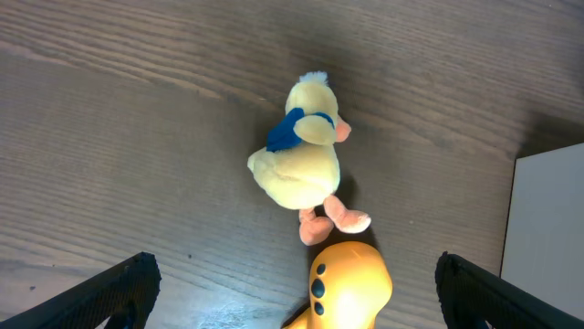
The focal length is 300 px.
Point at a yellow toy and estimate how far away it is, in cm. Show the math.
Pixel: (351, 287)
Edges: (310, 280), (380, 309)
Span in pixels = sqrt((380 - 310)**2 + (309 - 280)**2) = 76 px
Actual span ~ 5.8 cm
Depth = focal length * actual span / span in pixels = 300 * 5.8 / 76 = 22.9 cm
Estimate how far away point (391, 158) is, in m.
0.302
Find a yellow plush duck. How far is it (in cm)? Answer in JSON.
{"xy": [293, 165], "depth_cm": 22.9}
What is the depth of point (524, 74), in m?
0.328
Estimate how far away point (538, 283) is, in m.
0.231
